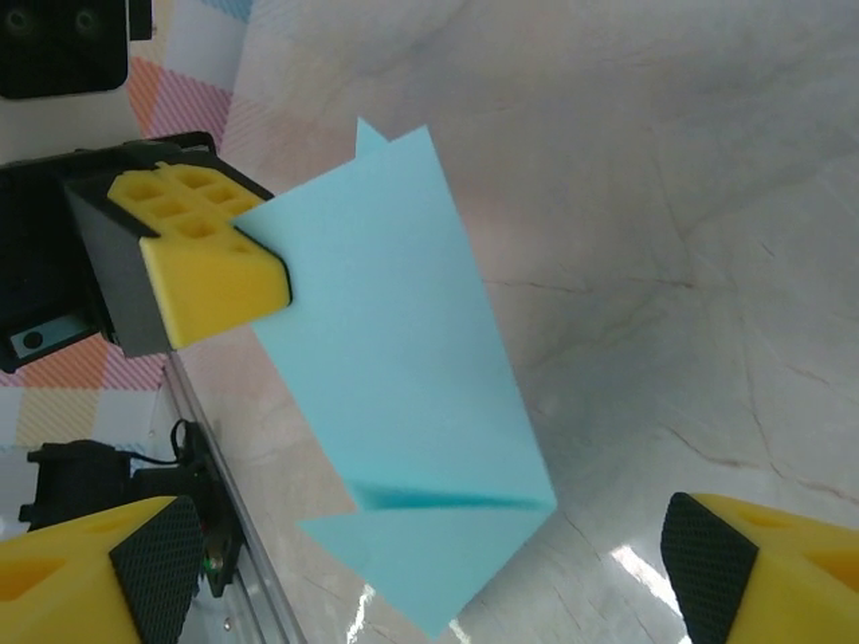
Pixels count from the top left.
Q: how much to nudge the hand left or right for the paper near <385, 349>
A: left 0.012 m
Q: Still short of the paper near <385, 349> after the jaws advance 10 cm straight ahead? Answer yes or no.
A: no
